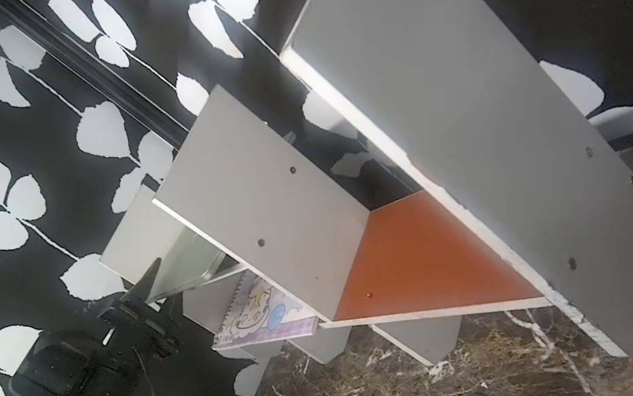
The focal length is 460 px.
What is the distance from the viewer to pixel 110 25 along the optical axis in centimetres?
72.2

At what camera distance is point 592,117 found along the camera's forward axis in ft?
1.869

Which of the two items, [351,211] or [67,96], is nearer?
[351,211]

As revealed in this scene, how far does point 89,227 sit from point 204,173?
1.316 feet

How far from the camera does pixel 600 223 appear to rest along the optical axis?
38.7 centimetres

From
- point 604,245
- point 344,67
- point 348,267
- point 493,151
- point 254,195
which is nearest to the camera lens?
point 344,67

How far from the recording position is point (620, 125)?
0.565 m

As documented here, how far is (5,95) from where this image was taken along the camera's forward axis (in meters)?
0.719

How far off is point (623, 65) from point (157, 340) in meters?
0.546

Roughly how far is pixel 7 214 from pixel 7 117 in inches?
6.01

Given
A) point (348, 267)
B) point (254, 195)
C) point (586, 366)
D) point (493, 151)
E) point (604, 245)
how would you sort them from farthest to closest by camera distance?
point (348, 267) → point (254, 195) → point (586, 366) → point (604, 245) → point (493, 151)

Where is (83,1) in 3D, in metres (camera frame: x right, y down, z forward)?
(-0.358, -0.276, 0.697)

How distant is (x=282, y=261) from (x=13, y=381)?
0.301 m

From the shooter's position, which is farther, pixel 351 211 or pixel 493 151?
pixel 351 211

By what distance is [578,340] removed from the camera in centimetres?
44.1

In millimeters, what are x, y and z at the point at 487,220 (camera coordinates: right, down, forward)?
(103, 16, 308)

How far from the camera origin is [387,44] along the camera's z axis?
0.962ft

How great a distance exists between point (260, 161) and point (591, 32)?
329 millimetres

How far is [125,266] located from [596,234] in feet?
1.978

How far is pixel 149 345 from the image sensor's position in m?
0.497

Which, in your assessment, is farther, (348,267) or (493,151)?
(348,267)

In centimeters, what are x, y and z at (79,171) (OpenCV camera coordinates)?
(-41.7, -4.3, 76.3)

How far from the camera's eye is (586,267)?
0.362m
